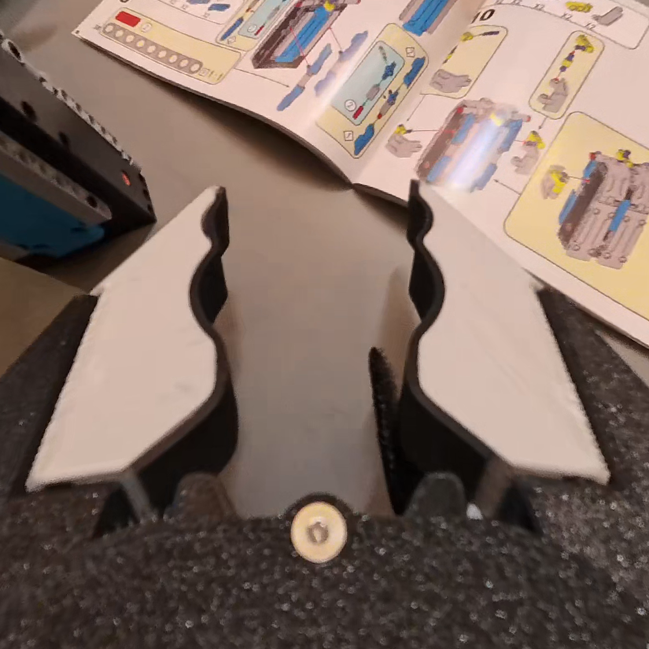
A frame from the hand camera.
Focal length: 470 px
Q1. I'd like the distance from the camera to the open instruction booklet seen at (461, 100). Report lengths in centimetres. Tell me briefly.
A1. 17.3 cm.

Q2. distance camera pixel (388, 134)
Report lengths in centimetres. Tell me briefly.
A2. Roughly 18.6 cm.

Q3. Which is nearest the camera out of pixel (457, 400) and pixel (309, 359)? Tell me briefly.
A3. Pixel (457, 400) is in front.

